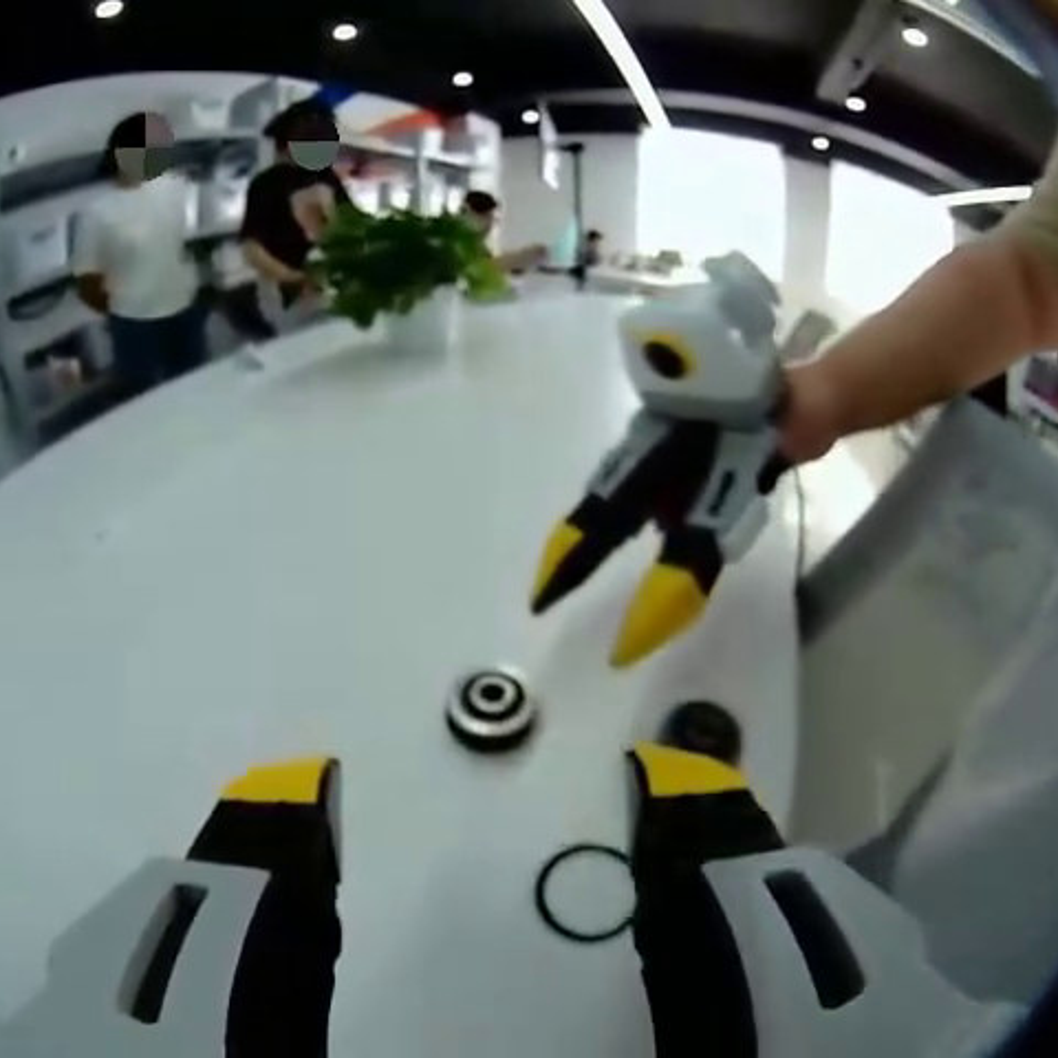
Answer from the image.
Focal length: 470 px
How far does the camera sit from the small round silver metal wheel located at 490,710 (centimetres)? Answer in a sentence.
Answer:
The small round silver metal wheel located at 490,710 appears at a camera distance of 20.2 centimetres.
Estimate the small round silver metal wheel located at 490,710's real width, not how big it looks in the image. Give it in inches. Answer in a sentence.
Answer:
The small round silver metal wheel located at 490,710 measures 1.6 inches across.
